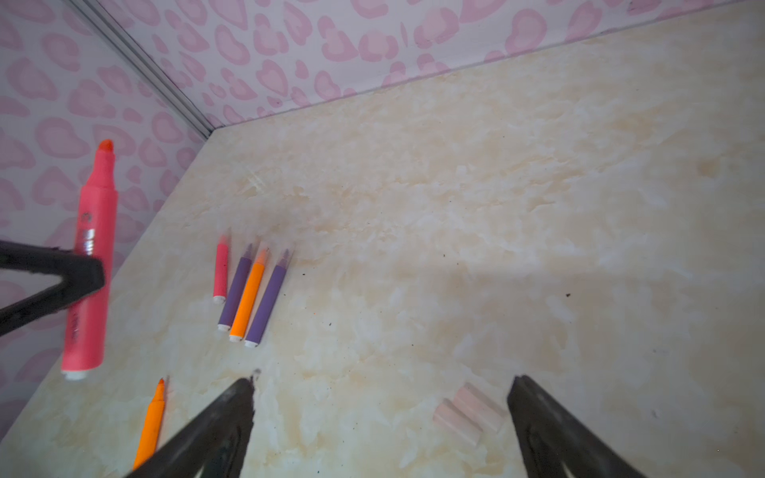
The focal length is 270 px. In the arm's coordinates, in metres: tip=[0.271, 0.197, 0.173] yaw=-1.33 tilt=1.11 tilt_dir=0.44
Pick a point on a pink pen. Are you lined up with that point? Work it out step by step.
Pink pen: at (97, 214)
Going straight down, the gripper lands at: (451, 417)
Offset right in the picture ≈ -0.145 m
Offset up in the picture ≈ 0.083 m
Picture right, in the arm's axes = (cos(yaw), sin(yaw)) = (cos(-1.33), sin(-1.33)) = (0.238, -0.971)
Picture up, in the arm's axes = (-sin(yaw), cos(yaw)) = (0.971, 0.238)
Move = offset right * picture right + offset up * picture up = -0.145 * (0.238, -0.971) + 0.083 * (0.971, 0.238) = (0.046, 0.161) m
Goal = tip + move = (0.271, 0.197) + (0.046, 0.161) = (0.317, 0.358) m
Distance to move = sqrt(0.046^2 + 0.161^2) = 0.167 m
Lined up (within 0.02 m)? 0.167 >= 0.02, so no
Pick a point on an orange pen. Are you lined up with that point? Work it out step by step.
Orange pen: at (256, 273)
Going straight down, the gripper lands at: (451, 417)
Offset right in the picture ≈ -0.240 m
Offset up in the picture ≈ 0.165 m
Picture right, in the arm's axes = (cos(yaw), sin(yaw)) = (cos(-1.33), sin(-1.33)) = (0.238, -0.971)
Picture up, in the arm's axes = (-sin(yaw), cos(yaw)) = (0.971, 0.238)
Move = offset right * picture right + offset up * picture up = -0.240 * (0.238, -0.971) + 0.165 * (0.971, 0.238) = (0.103, 0.272) m
Goal = tip + move = (0.271, 0.197) + (0.103, 0.272) = (0.374, 0.469) m
Distance to move = sqrt(0.103^2 + 0.272^2) = 0.291 m
Lined up (within 0.02 m)? 0.291 >= 0.02, so no
